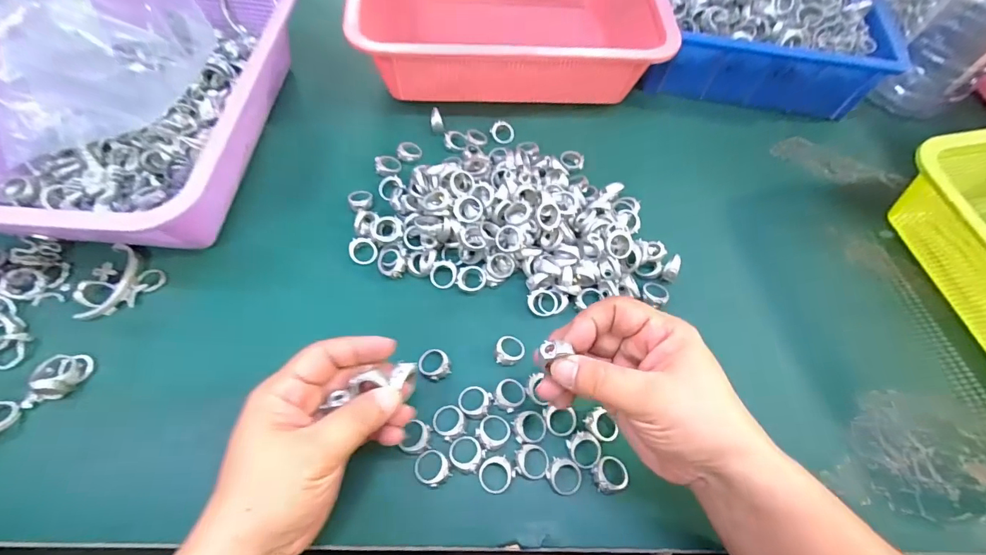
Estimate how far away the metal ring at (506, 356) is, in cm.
32.2
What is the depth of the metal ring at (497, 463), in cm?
28.1
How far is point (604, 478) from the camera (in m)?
0.281
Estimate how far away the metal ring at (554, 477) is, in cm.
28.4
